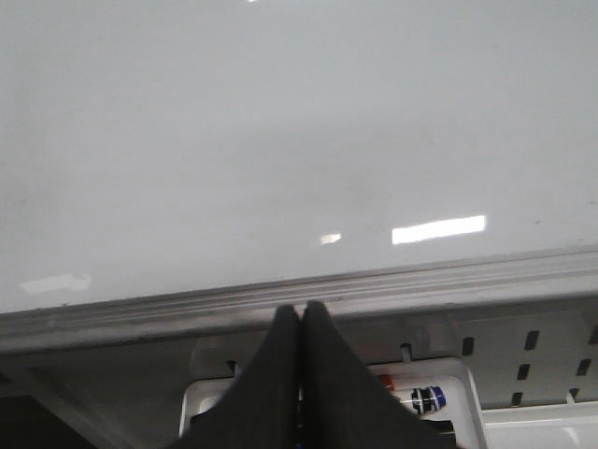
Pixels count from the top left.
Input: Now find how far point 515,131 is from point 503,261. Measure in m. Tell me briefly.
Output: My estimate is 0.053 metres.
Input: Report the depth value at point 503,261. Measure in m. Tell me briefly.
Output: 0.184 metres from the camera.
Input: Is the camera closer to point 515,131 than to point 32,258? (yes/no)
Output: yes
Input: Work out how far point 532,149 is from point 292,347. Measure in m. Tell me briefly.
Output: The distance is about 0.144 metres.
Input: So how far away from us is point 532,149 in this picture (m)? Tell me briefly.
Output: Somewhere near 0.186 metres.
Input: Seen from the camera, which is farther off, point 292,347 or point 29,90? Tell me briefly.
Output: I'd go with point 29,90.
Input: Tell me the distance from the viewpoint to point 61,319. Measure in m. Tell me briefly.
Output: Its depth is about 0.214 metres.
